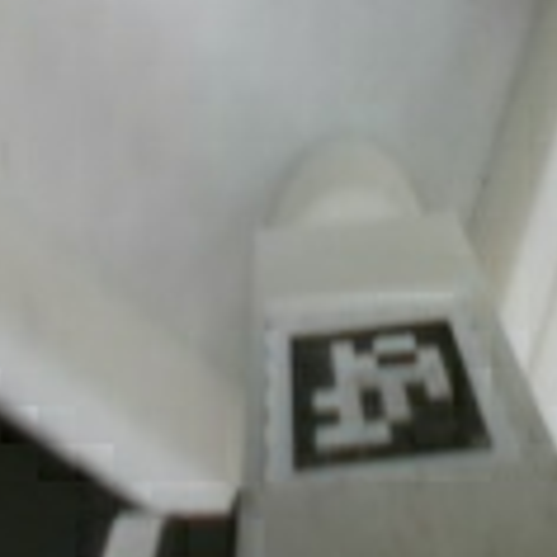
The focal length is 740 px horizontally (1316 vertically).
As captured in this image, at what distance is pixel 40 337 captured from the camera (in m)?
0.135

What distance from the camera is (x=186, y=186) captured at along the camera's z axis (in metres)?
0.146

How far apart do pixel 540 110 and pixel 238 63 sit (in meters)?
0.056

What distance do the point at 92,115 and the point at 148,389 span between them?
0.031m

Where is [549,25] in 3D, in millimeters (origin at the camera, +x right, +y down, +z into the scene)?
(47, -24, 123)

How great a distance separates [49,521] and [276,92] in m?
0.068

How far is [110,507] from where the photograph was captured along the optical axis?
0.159m

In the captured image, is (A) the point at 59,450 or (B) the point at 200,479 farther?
(A) the point at 59,450

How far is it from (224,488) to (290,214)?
31mm

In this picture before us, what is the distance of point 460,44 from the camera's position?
0.454ft

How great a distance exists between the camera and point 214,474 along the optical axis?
0.131 meters

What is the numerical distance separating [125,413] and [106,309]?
22 millimetres

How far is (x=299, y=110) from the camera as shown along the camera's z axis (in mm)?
142

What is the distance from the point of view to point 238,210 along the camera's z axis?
146mm

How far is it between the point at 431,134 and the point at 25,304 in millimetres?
77

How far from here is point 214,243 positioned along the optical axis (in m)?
0.147

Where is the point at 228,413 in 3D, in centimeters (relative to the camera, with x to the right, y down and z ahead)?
(-0.9, 1.4, 14.5)

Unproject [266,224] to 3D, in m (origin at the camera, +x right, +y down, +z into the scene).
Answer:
(-0.002, -0.006, 0.146)

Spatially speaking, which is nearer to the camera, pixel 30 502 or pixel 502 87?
pixel 502 87

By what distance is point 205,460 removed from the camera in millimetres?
132

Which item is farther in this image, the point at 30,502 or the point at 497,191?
the point at 30,502
